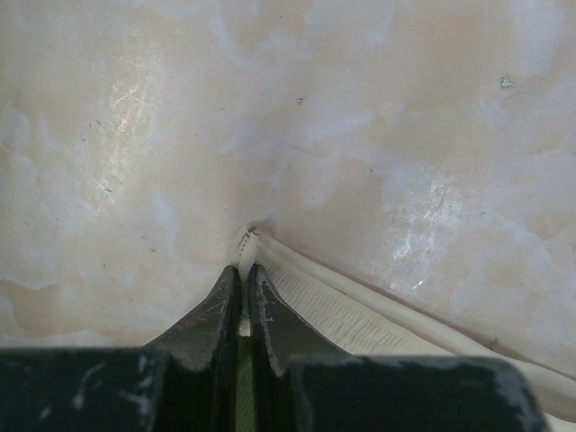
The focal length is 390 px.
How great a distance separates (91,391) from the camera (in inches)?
1.17

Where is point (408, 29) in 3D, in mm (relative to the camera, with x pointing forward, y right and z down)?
(122, 37, -57)

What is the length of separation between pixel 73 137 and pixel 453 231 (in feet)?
0.47

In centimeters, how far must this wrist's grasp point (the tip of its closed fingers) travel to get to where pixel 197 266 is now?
2.1

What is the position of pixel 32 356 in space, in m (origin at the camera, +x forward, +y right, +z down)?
(0.031, -0.022, 0.012)

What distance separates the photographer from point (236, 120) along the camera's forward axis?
134mm

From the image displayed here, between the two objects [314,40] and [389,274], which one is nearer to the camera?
[314,40]

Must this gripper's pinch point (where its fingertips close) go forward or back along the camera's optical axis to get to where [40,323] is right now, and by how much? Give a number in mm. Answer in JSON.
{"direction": "forward", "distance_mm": 18}

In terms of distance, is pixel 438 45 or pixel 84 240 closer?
pixel 438 45

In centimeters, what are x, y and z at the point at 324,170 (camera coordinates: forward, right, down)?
(13.8, 1.2, -1.6)

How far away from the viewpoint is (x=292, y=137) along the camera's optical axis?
13.4 centimetres

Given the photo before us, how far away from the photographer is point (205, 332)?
8.2 cm

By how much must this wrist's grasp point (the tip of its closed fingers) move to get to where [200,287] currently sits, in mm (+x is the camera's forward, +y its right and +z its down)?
(7, -20, 7)

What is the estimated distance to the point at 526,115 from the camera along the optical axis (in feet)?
0.42

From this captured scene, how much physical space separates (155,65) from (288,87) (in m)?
0.05

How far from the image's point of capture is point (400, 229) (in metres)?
0.14

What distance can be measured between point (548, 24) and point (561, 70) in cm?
1.4

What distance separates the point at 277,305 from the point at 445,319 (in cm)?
8.2

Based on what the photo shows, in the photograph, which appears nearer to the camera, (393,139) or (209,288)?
(393,139)

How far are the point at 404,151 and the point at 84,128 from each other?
11.4cm

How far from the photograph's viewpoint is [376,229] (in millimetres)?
143

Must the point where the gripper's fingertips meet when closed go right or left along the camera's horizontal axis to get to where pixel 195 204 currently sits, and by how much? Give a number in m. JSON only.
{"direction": "left", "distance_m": 0.019}

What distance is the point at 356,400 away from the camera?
0.03 meters

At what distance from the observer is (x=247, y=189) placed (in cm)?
14.1

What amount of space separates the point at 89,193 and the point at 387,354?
136 mm
